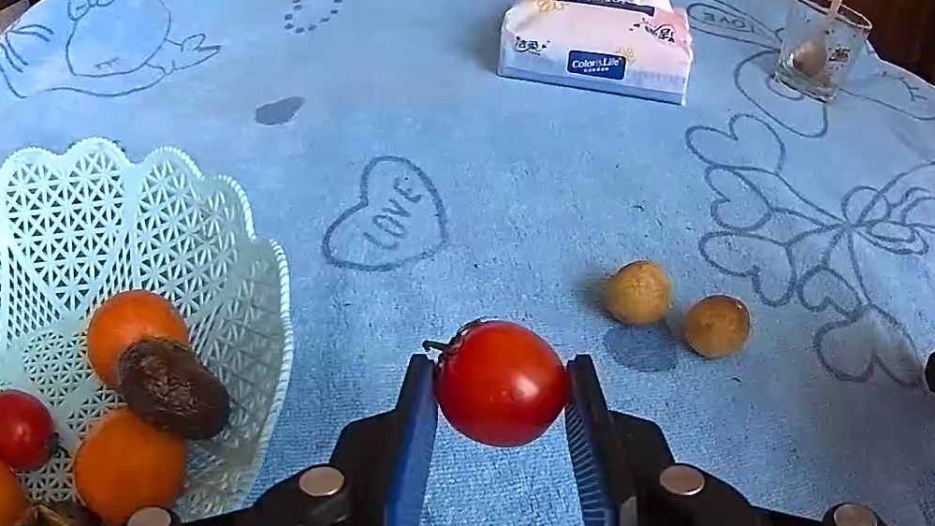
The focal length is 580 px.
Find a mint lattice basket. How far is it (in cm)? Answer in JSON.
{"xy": [21, 269], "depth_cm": 19.6}
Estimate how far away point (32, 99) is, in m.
0.280
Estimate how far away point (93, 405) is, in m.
0.174
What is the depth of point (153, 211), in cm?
21.4
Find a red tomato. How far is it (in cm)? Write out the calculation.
Pixel: (500, 383)
Edges: (446, 348), (553, 420)
Apparent span = sqrt((553 - 446)^2 + (420 - 348)^2) = 129 px
Physical span ≈ 2.7 cm
Depth = focal length * physical span / apparent span = 580 * 2.7 / 129 = 12.1 cm
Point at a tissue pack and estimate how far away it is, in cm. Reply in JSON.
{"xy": [577, 36], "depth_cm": 36.0}
